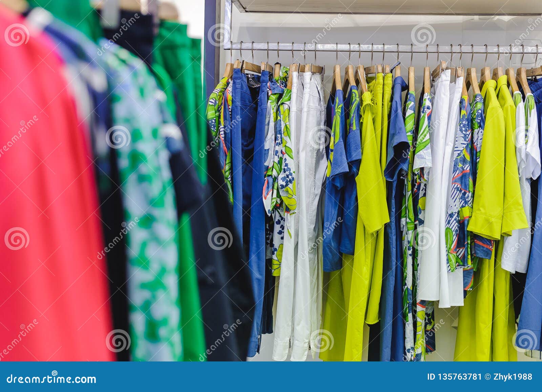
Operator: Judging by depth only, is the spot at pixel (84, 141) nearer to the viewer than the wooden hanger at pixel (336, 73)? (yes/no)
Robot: yes
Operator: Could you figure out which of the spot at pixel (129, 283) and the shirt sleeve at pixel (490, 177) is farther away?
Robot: shirt sleeve at pixel (490, 177)
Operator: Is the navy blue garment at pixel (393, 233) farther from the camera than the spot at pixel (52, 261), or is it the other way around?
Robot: navy blue garment at pixel (393, 233)
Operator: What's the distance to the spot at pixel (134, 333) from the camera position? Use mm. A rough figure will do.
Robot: 506
